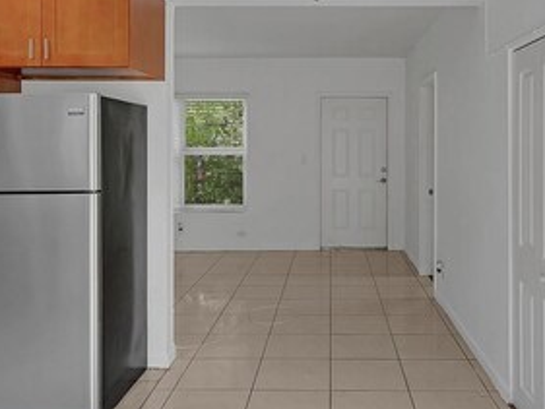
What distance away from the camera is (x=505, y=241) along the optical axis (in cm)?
347

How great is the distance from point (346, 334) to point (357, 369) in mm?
735

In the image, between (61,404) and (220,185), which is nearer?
(61,404)

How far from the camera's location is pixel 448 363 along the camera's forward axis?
4.10 meters

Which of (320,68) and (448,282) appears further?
(320,68)

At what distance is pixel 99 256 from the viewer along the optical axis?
10.7 feet

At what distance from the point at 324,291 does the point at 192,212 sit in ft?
8.79

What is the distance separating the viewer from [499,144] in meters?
3.55

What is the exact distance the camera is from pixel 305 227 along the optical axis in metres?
8.09

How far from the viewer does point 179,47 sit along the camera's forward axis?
22.8 ft

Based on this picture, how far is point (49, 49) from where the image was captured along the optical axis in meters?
3.32

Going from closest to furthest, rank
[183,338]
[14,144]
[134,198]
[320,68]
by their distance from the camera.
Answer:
[14,144] < [134,198] < [183,338] < [320,68]

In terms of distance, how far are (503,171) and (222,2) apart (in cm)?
197

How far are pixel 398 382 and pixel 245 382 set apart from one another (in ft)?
2.93

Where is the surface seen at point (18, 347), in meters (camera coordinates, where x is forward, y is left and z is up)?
(3.27, 1.24, -0.69)

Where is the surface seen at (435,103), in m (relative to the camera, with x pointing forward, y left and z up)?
(5.47, -1.43, 0.89)

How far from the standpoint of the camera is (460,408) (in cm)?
344

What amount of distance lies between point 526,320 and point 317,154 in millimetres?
4950

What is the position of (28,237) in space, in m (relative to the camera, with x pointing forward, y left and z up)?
(3.20, 1.19, -0.15)

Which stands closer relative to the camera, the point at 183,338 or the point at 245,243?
the point at 183,338

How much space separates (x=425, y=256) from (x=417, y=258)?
0.53 ft

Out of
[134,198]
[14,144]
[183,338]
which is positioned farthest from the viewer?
[183,338]

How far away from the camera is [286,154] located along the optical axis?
797cm
